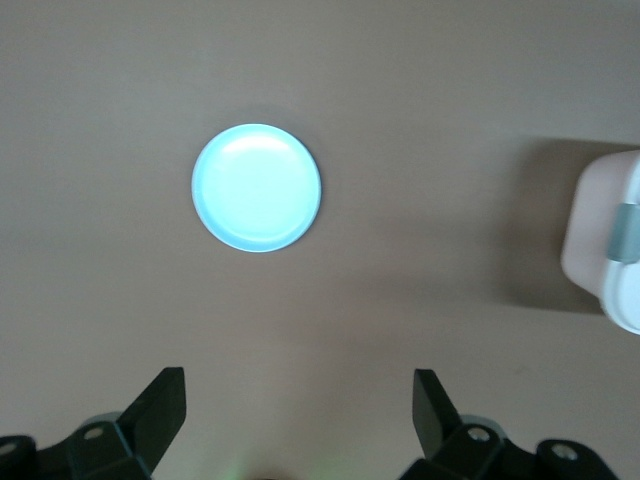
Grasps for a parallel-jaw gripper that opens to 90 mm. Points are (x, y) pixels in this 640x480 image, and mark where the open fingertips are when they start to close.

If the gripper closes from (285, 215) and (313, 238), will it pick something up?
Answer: Yes

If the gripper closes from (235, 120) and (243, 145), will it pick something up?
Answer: Yes

